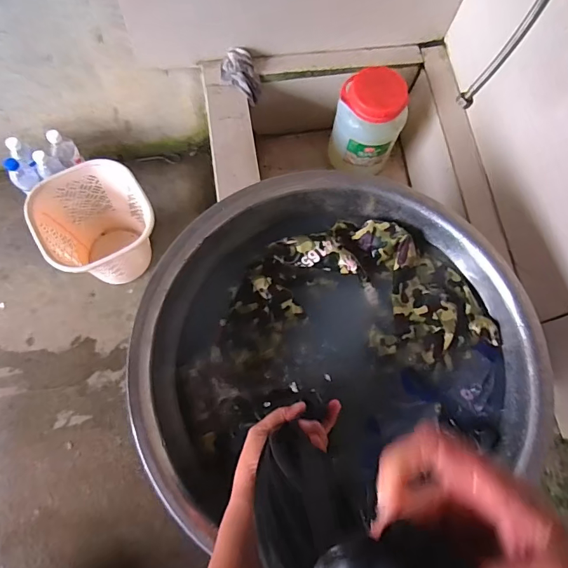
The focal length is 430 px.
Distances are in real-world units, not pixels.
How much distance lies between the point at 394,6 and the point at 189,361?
992 millimetres

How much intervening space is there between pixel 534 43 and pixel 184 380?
90.2 cm

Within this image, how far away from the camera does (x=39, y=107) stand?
1177 millimetres

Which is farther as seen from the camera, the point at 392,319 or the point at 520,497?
the point at 392,319

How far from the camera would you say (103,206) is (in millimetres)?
1215

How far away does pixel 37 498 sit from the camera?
1087 mm

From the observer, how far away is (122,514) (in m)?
1.102

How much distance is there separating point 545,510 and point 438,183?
1.006m

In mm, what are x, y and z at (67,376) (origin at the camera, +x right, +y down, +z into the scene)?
(-601, 256, 1181)

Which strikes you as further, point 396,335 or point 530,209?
point 530,209

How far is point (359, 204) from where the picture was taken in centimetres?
84.3

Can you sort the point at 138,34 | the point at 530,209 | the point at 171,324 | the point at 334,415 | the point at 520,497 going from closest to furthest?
the point at 520,497, the point at 334,415, the point at 171,324, the point at 530,209, the point at 138,34

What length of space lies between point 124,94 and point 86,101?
0.106 metres

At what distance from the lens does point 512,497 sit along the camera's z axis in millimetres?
214

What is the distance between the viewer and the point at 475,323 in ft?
2.534

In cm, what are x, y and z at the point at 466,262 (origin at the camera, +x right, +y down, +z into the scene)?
(33.5, -3.9, 78.4)

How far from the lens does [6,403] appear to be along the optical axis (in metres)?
1.154

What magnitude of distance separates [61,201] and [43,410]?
0.564m

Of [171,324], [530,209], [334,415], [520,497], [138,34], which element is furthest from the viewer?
[138,34]

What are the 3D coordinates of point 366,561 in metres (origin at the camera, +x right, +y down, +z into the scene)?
(0.039, 0.132, 0.203)

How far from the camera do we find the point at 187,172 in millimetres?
1407

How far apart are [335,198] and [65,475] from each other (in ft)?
3.221
